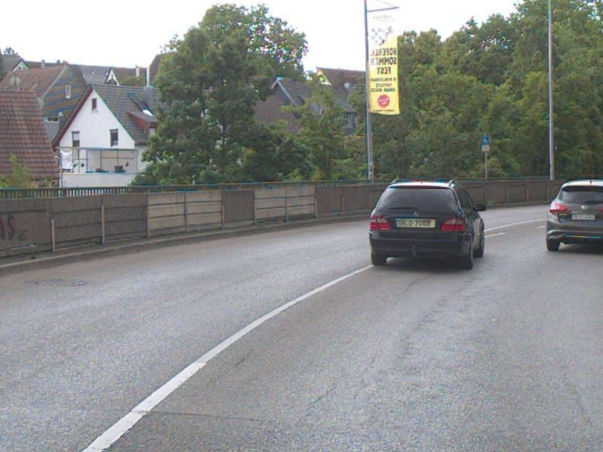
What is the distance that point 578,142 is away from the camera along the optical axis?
67851 millimetres

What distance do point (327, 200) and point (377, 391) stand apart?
2600 centimetres

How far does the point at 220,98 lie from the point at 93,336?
113ft

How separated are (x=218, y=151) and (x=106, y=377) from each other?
3554cm

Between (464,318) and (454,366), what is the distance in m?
3.43

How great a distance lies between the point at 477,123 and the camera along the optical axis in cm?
6973

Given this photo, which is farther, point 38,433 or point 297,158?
point 297,158

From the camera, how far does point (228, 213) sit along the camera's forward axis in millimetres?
28431

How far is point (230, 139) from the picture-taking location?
4488cm

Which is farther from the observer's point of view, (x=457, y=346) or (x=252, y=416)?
(x=457, y=346)

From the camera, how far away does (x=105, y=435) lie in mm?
7243

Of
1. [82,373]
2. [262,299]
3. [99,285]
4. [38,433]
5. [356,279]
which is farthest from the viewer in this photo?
[356,279]

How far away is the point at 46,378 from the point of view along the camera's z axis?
9.12m

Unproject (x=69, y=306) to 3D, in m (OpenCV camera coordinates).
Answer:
(-2.77, 0.91, 14.01)

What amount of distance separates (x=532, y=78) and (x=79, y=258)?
51053mm

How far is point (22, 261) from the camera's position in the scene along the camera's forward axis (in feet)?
60.6

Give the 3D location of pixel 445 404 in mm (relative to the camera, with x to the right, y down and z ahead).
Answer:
(1066, 1258, 8495)

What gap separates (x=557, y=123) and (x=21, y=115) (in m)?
31.8

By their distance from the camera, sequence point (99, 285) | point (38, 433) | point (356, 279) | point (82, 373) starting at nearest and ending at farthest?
point (38, 433), point (82, 373), point (99, 285), point (356, 279)

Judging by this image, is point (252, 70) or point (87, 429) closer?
point (87, 429)

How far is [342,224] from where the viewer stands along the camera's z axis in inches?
1330

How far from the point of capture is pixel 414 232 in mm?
19108

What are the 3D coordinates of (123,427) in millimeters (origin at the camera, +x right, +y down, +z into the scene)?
(-1125, 1218, 7429)
